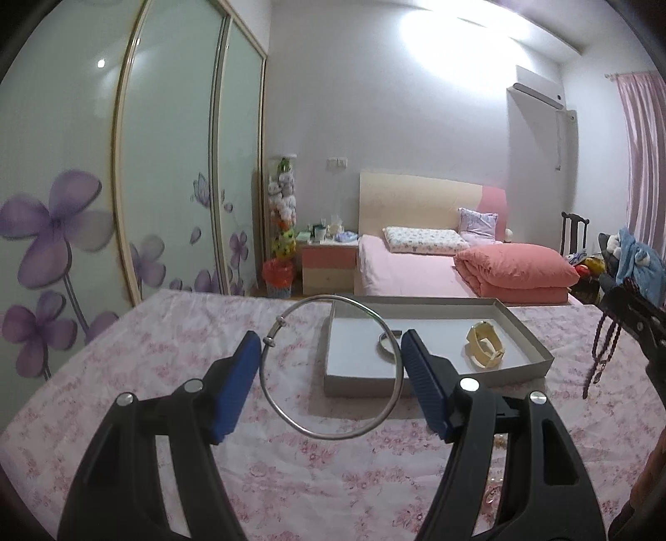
### What distance is point 242,177 from the camera at? Report lengths in feet. Digits only.
5.8

### depth of point 376,485
Report lengths in feet. Digits only.
0.5

### How far does point 400,159 sit from point 301,483? Report lengths in feet. Digits only.
7.5

### Say which is more distant from the camera: point 380,336 or point 400,159.
point 400,159

### Distance of point 301,483 from camera < 1 foot? True or false?
True.

### what's the real distance point 494,231 to point 445,218
Report lengths in feet. Digits only.
1.7

### What is the Euclidean distance between point 380,336 and point 242,177? Report lengths in feet. Digits only.
5.8

### Report the depth value at point 494,231. Report lengths in feet. Digits only.
6.6

